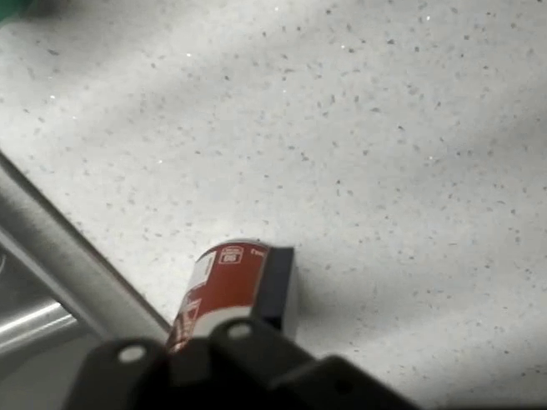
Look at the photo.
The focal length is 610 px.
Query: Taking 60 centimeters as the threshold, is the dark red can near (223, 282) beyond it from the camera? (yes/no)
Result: no
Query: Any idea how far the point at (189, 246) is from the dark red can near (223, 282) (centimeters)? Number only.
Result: 4.6
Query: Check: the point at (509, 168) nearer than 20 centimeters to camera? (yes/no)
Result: no
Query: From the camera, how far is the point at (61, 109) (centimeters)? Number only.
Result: 29.9
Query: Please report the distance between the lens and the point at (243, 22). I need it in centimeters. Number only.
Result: 26.2
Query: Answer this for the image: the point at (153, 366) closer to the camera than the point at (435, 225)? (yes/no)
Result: yes
